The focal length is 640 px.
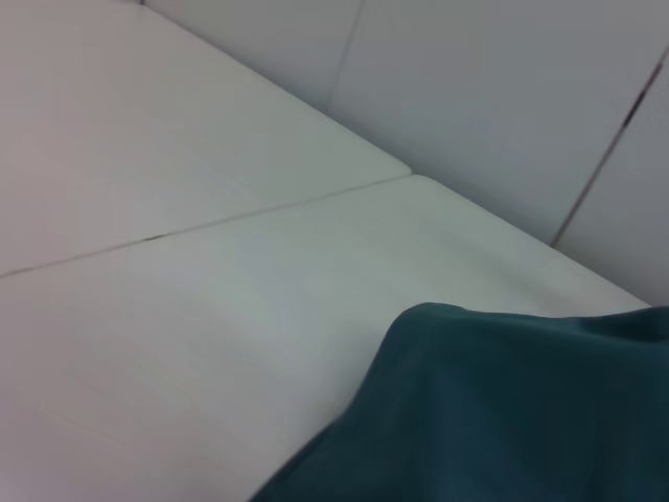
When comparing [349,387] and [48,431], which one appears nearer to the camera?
[48,431]

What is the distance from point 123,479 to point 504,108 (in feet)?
2.214

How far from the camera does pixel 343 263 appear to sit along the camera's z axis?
0.574 metres

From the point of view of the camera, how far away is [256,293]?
0.485 meters

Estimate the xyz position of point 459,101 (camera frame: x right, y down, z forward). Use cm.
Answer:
(17.6, -20.5, 85.3)

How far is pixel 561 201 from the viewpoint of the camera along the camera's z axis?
0.808m

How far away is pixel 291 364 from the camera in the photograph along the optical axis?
16.83 inches

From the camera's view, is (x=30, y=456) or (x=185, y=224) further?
(x=185, y=224)

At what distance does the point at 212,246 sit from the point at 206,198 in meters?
0.084

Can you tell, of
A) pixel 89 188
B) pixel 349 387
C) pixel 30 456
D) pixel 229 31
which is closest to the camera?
pixel 30 456

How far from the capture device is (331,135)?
0.873 metres

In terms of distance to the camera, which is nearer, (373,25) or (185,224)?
(185,224)

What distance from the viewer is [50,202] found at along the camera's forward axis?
19.44 inches

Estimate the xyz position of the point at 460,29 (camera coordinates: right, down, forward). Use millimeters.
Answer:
(172, -292, 829)

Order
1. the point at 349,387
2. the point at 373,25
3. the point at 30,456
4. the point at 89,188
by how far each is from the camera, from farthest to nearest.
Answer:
the point at 373,25 > the point at 89,188 > the point at 349,387 > the point at 30,456

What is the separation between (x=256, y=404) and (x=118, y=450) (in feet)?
0.287

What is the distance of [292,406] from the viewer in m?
0.393

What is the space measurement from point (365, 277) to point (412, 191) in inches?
10.32

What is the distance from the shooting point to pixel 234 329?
0.438 meters

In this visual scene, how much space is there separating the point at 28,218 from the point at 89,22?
1.836 feet

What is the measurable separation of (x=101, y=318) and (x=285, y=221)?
0.239 m

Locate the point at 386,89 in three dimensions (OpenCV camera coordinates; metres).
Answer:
(0.084, -0.237, 0.910)

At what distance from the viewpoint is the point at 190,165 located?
637 millimetres
